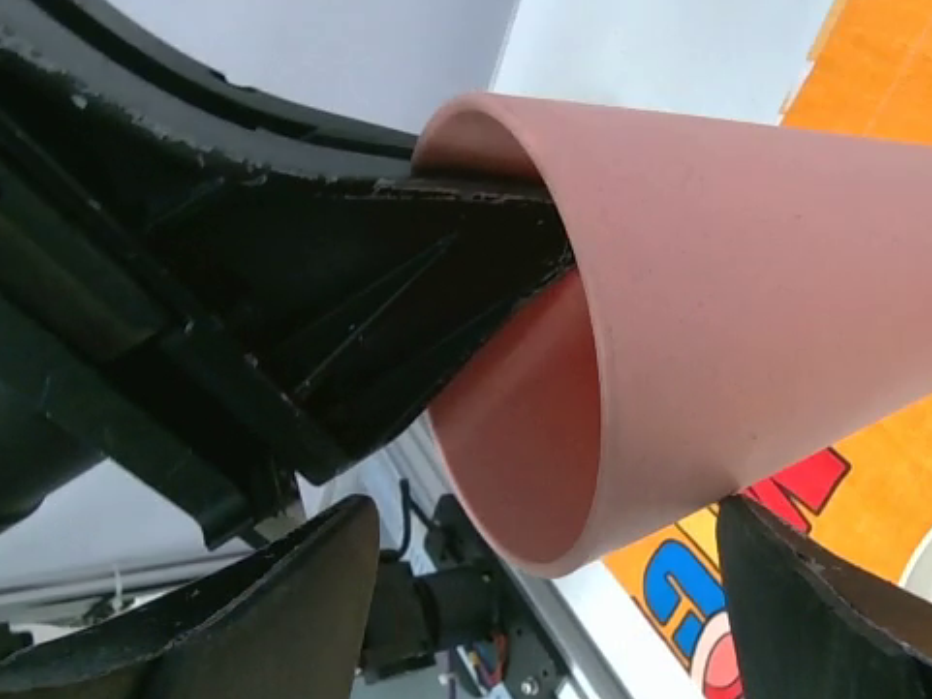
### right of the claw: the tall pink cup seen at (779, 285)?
yes

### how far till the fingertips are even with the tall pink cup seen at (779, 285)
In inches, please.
0.4 in forward.

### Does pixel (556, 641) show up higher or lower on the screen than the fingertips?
Lower.

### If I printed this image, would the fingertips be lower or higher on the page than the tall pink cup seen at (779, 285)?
Lower.

